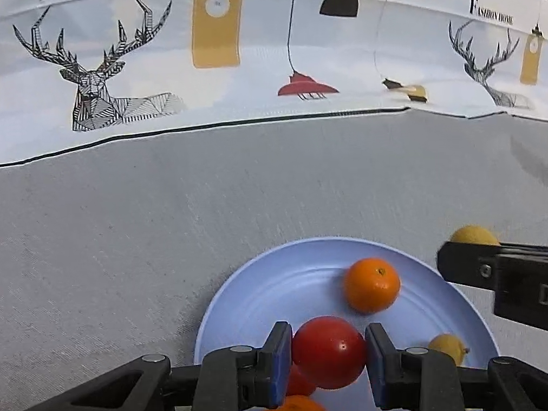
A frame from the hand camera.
(1) To pick up the smooth tomato, how wide is it across in m?
Solution: 0.029
(2) In this picture, how far from the camera is the smooth tomato in m?
Solution: 0.140
(3) camera to the plate distance pls
Give it in m.
Solution: 0.258
